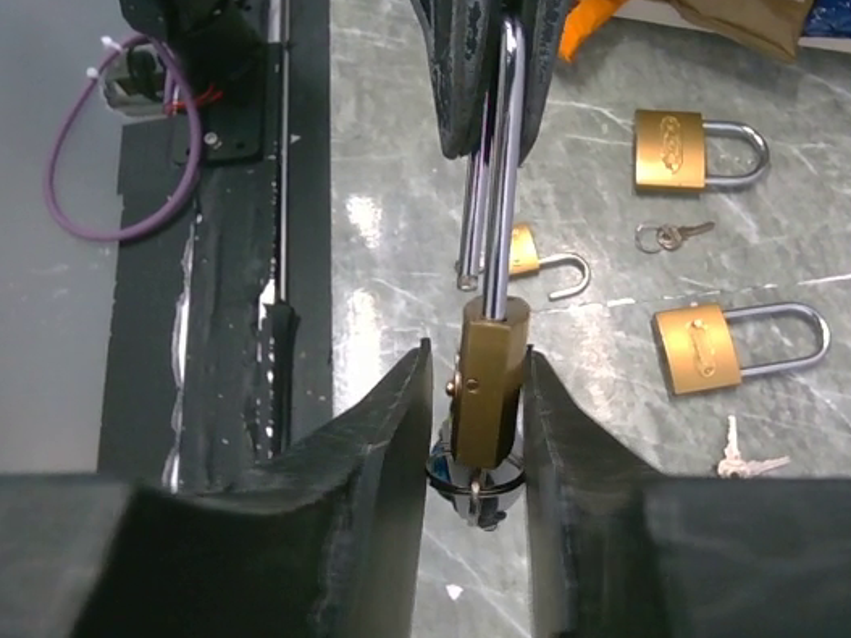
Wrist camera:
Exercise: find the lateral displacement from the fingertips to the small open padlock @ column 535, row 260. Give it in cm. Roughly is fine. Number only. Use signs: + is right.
3
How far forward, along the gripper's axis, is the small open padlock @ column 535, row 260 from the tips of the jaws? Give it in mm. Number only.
222
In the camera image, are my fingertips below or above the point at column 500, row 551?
Above.
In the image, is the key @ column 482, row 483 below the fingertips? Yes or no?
Yes.
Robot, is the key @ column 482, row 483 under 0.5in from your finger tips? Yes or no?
No.
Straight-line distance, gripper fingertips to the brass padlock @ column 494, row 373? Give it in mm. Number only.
38
